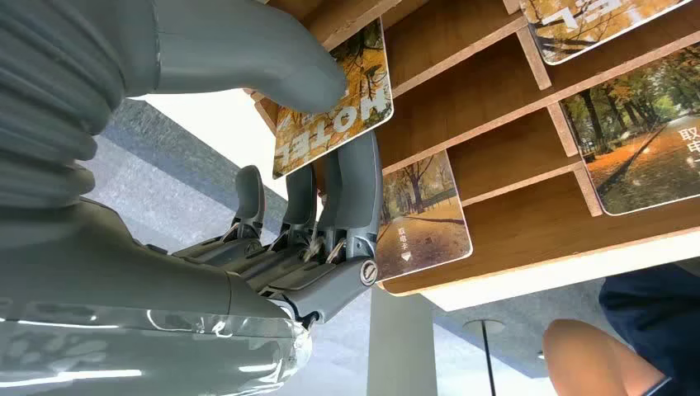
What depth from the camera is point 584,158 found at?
0.441ft

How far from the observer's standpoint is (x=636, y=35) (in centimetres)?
11.9

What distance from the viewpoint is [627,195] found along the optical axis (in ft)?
0.413

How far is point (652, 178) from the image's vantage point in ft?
0.400

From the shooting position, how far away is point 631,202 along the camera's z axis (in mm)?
125
